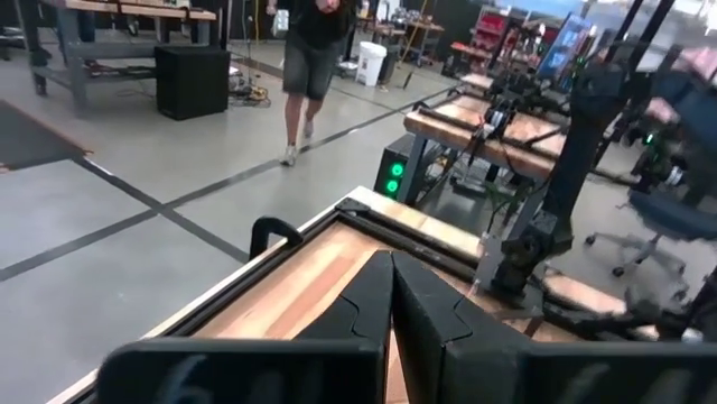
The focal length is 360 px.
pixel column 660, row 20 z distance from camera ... 4.1 ft
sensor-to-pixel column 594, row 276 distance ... 7.6 ft
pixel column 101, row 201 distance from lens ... 6.7 ft
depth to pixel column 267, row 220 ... 2.2 ft
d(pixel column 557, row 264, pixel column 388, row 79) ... 14.1 ft
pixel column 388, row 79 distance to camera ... 19.1 ft
